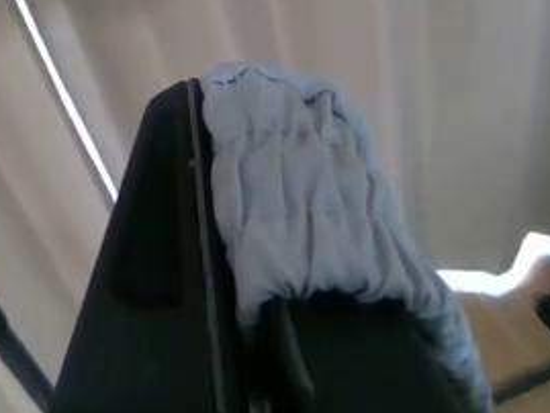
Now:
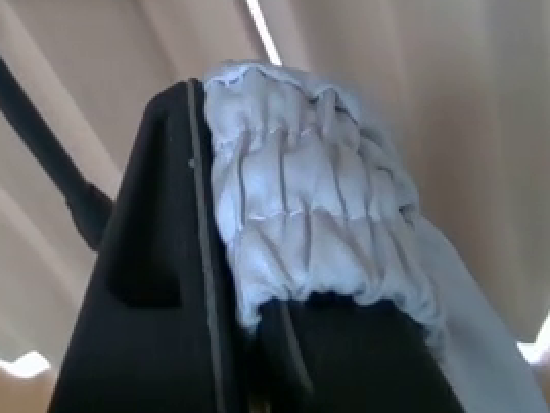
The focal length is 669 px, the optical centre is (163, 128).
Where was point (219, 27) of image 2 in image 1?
[32, 110]
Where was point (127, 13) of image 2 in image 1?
out of view
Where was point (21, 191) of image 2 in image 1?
out of view
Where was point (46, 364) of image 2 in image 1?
out of view
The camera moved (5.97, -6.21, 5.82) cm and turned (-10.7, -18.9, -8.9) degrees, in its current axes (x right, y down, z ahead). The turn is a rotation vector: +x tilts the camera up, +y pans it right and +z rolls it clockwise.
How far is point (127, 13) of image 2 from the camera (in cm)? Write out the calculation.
Match in image 1: out of view, so can't triangulate
Estimated depth ≈ 71.9 cm
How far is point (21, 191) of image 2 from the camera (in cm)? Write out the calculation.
Match in image 1: out of view, so can't triangulate
Estimated depth ≈ 94.5 cm
